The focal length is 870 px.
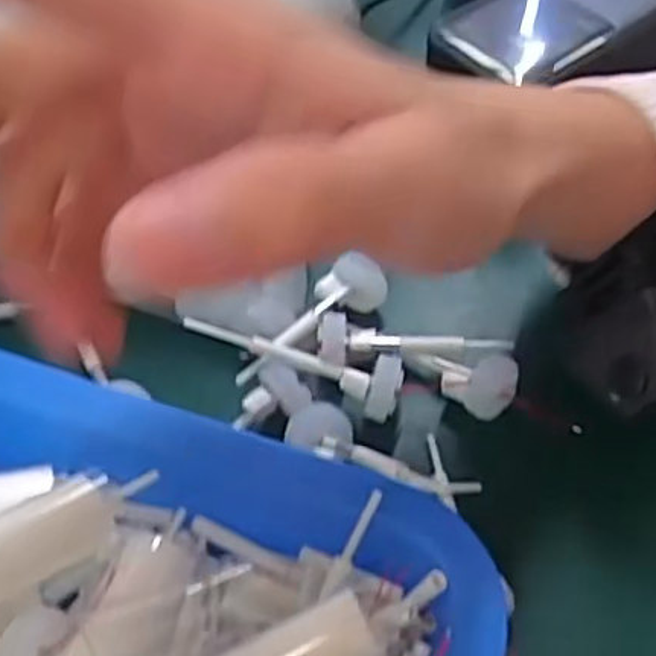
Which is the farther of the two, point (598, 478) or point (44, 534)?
point (598, 478)

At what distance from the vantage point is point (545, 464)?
260mm

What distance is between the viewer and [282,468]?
24.0 centimetres

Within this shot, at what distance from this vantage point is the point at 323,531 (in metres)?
0.240

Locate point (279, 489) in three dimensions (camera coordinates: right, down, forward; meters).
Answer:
(-0.013, 0.045, 0.242)

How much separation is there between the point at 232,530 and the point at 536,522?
0.292ft

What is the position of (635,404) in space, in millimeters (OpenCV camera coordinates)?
(81, 20, 219)

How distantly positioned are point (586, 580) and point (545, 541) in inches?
0.63

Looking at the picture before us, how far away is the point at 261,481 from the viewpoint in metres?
0.242

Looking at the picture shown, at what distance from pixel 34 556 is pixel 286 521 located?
2.57 inches

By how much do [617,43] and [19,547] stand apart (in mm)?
272

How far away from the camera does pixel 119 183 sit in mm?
193

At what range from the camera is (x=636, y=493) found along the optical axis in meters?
0.250

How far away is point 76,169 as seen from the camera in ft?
0.616

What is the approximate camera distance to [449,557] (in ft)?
0.738

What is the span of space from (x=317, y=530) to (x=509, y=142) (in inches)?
4.68

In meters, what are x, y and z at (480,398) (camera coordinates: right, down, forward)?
(0.050, 0.023, 0.273)

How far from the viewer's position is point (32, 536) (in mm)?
218

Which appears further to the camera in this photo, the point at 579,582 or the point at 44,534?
the point at 579,582

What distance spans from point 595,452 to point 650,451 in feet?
0.054
